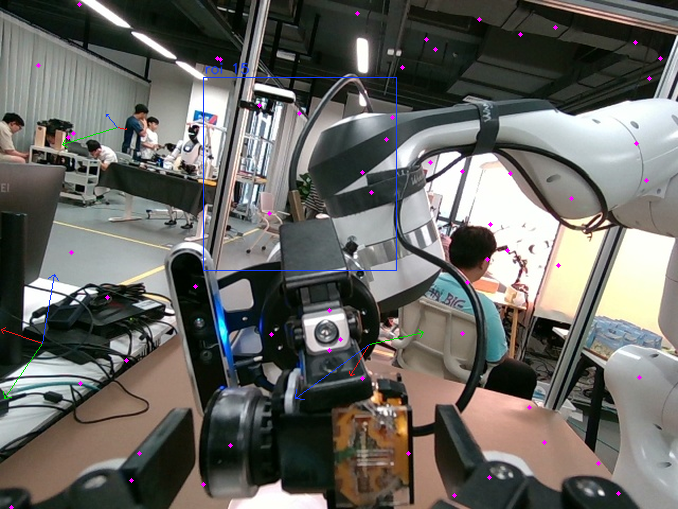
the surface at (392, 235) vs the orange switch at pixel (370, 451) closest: the orange switch at pixel (370, 451)
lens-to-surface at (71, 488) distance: 10.3 centimetres
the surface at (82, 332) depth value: 109.1 centimetres
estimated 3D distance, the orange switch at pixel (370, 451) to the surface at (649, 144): 42.6 centimetres
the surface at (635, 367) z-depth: 72.2 centimetres
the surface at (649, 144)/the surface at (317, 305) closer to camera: the surface at (317, 305)
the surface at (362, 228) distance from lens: 38.5 centimetres
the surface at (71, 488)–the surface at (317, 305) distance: 11.4 centimetres
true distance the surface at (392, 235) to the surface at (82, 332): 105.1 centimetres
